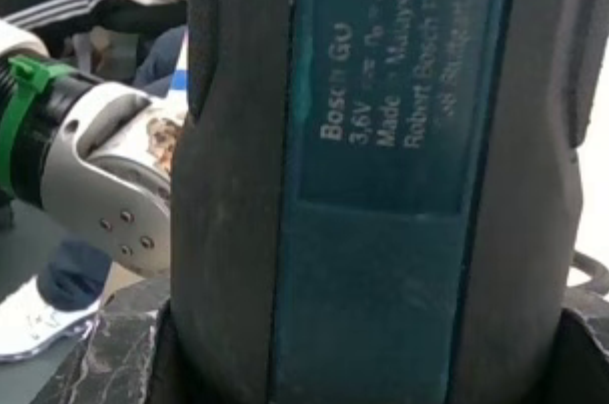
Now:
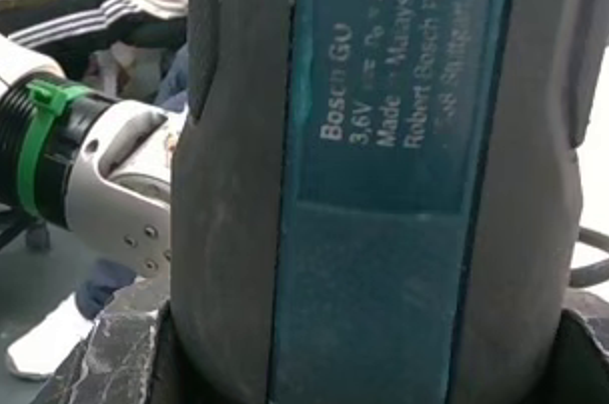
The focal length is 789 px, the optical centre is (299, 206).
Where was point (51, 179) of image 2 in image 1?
[28, 157]
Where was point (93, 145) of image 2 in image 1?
[72, 124]
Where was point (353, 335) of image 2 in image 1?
moved
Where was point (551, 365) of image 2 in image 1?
on the gripper
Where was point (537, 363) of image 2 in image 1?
on the gripper
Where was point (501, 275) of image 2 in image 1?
on the gripper
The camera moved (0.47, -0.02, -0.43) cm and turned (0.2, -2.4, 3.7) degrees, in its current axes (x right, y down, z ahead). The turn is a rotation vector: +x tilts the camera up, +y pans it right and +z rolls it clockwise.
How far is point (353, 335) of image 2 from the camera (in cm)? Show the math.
Same point in image 1: it moved, so can't triangulate
Estimated depth ≈ 6.5 cm
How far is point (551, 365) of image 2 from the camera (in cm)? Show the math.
Same point in image 1: it moves with the camera, so can't triangulate
Estimated depth ≈ 7.7 cm
